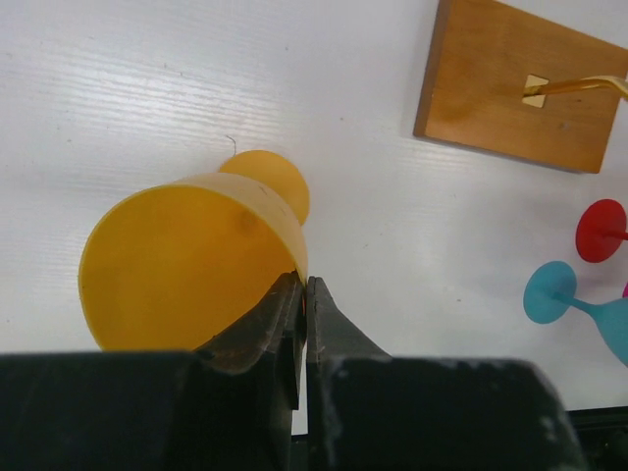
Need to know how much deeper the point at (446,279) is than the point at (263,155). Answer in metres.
about 0.106 metres

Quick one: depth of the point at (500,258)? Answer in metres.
about 0.403 metres

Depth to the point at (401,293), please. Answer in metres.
about 0.378 metres

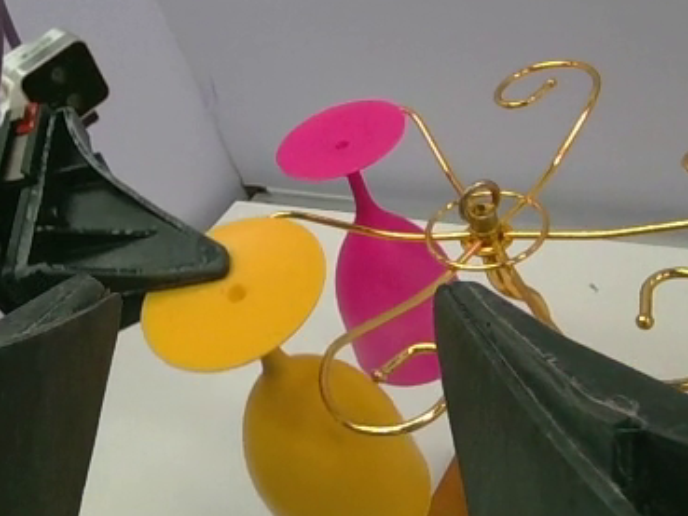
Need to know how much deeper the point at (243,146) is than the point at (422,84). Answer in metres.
about 0.239 metres

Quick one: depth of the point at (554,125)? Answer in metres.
about 0.759 metres

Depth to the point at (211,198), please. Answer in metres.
about 1.061 metres

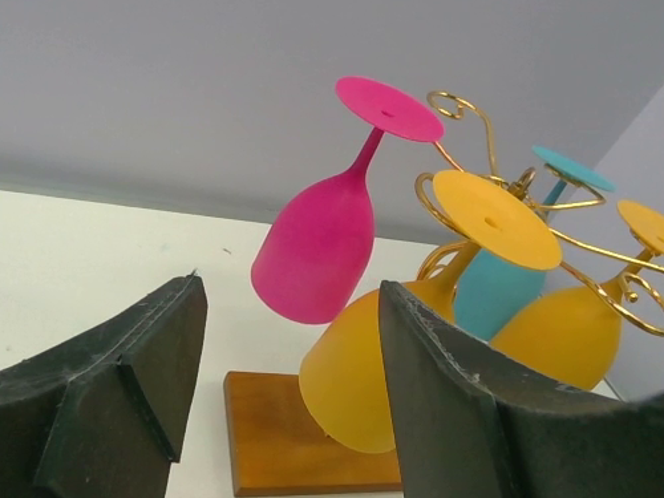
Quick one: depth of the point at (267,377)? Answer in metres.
about 0.545 metres

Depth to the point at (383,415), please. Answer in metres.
about 0.312 metres

